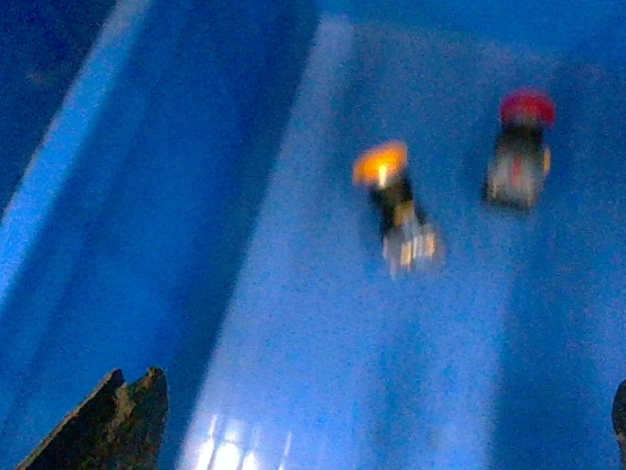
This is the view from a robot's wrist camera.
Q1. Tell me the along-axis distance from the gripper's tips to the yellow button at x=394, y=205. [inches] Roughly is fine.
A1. 10 inches.

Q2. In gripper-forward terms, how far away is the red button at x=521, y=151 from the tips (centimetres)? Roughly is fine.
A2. 28 centimetres.

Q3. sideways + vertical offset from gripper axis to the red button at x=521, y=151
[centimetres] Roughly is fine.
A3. 11 centimetres right, 4 centimetres down.

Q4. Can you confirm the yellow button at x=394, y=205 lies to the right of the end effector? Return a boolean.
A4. True

